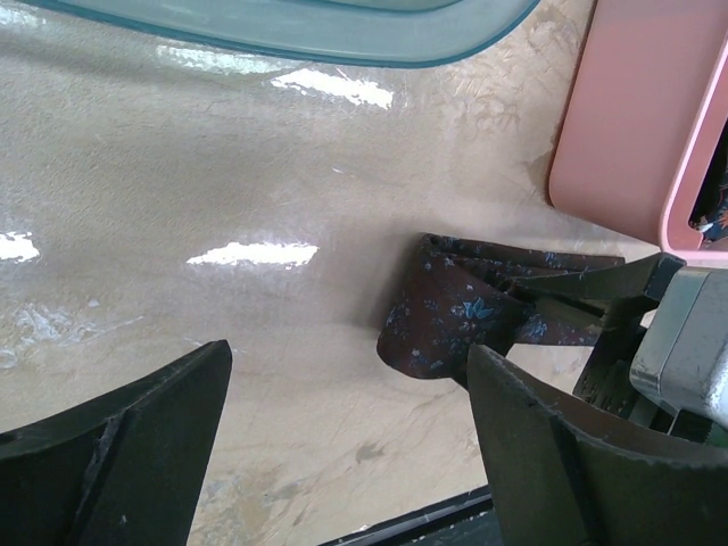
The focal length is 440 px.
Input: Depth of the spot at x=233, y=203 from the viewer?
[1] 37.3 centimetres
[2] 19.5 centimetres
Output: 2
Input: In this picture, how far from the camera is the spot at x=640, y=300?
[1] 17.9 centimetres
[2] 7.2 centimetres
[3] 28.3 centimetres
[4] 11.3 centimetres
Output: 1
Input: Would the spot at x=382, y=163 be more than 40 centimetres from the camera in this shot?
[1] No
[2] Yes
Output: 1
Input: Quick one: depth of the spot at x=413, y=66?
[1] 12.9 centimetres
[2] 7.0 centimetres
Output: 1
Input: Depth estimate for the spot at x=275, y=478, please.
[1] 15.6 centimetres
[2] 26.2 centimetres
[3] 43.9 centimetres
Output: 2
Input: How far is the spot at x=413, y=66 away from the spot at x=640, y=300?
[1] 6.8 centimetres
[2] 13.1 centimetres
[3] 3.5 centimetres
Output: 2
